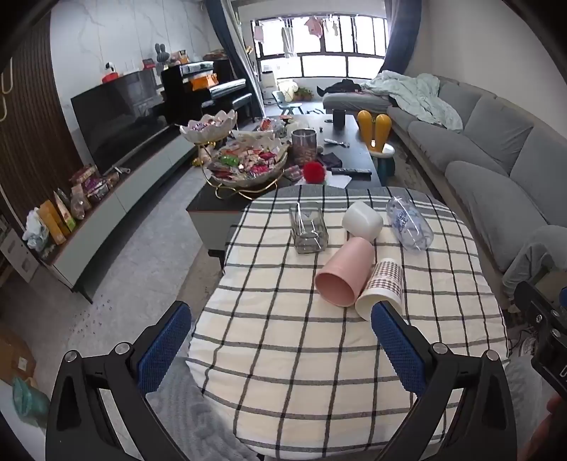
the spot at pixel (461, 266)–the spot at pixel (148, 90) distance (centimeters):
275.6
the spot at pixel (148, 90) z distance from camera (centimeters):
158.8
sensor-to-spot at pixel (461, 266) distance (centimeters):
34.7
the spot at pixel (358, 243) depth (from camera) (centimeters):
35.6
